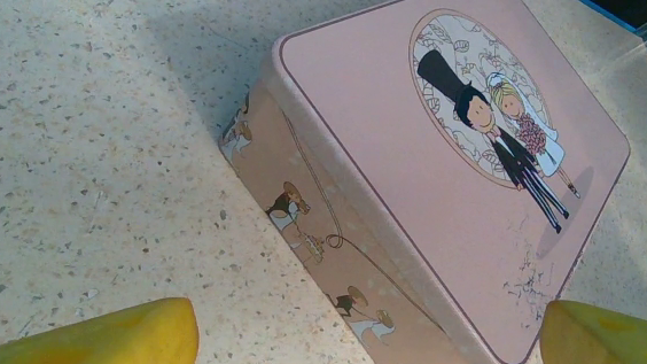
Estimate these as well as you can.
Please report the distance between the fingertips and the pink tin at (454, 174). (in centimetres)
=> 13.2 cm
